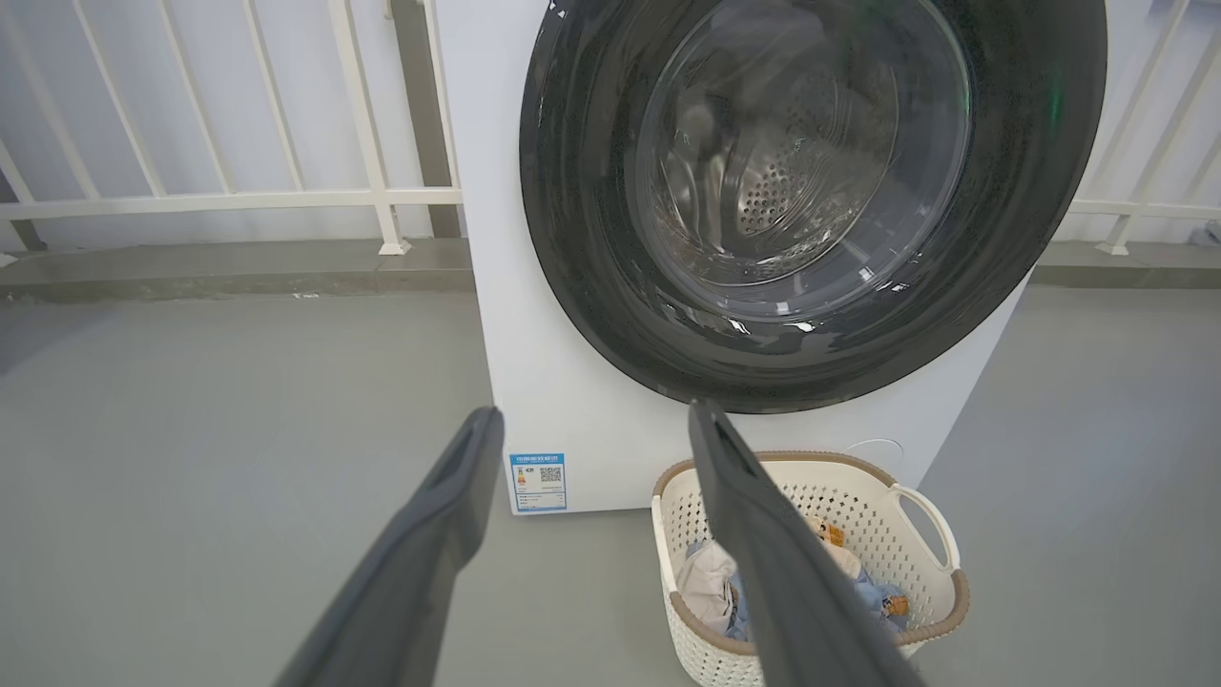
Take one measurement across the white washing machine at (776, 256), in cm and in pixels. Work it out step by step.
Actual size ≈ 51.2 cm
Endpoints: (472, 256), (1037, 256)
Apparent size = 1037 - 472 = 565 px
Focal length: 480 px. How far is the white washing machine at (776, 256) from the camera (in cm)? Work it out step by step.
Depth = focal length · actual size / apparent size = 480 · 51.2 / 565 = 43.5 cm
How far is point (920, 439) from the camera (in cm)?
60.7
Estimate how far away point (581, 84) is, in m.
0.342
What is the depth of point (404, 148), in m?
1.168
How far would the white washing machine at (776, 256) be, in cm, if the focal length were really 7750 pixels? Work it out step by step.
Depth = focal length · actual size / apparent size = 7750 · 51.2 / 565 = 702.3 cm
